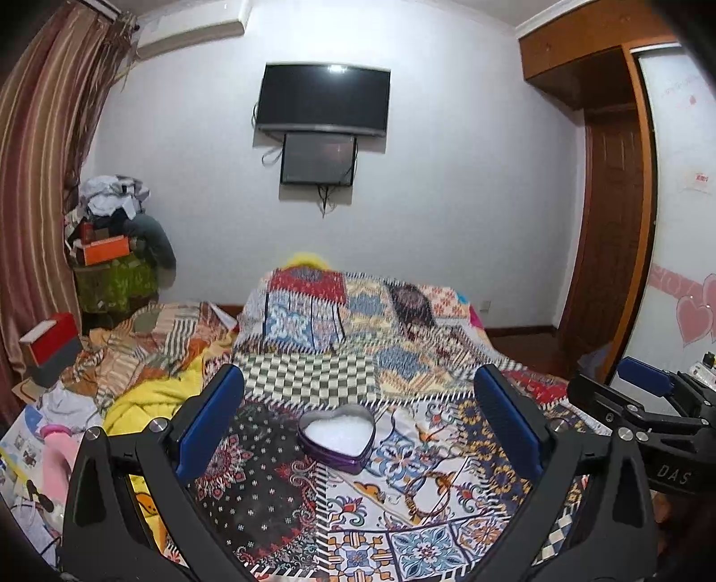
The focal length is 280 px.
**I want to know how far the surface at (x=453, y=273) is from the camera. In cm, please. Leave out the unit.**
174

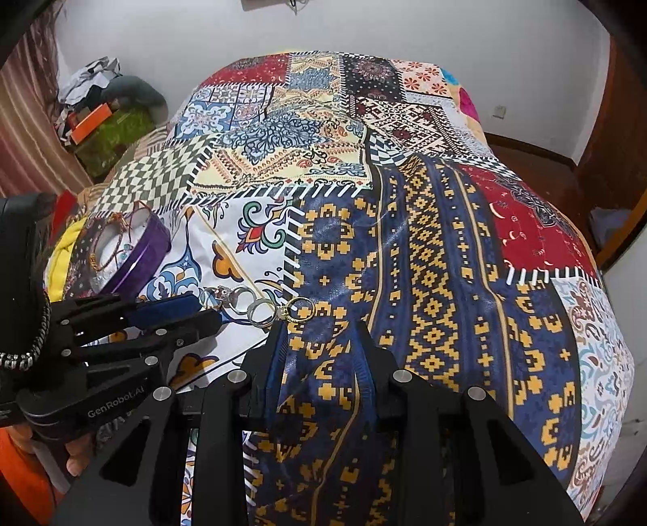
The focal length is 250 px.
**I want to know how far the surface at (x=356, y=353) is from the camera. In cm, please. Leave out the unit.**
10

